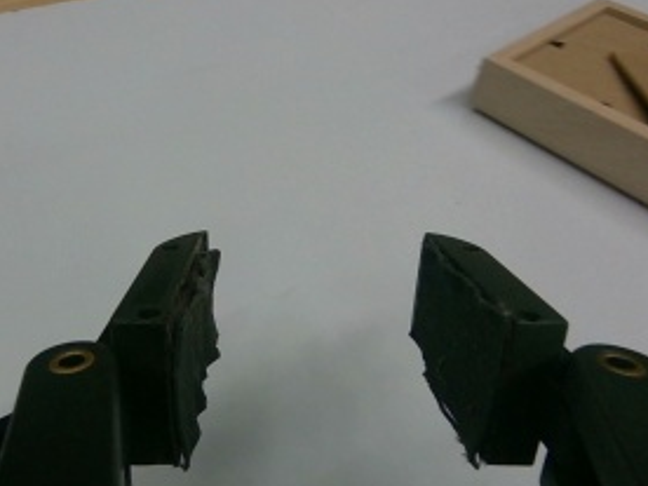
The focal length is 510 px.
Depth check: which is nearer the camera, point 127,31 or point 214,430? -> point 214,430
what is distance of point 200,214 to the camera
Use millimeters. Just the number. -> 212
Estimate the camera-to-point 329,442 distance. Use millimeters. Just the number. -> 154
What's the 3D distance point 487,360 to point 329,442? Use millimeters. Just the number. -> 88
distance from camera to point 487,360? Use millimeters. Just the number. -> 81
